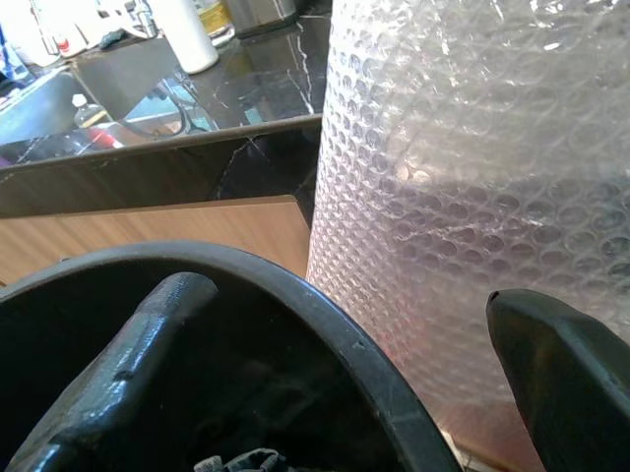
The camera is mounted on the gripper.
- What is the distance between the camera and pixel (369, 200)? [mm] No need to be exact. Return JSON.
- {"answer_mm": 168}
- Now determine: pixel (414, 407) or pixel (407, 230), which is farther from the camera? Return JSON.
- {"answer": "pixel (407, 230)"}
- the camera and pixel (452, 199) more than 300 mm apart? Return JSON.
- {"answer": false}
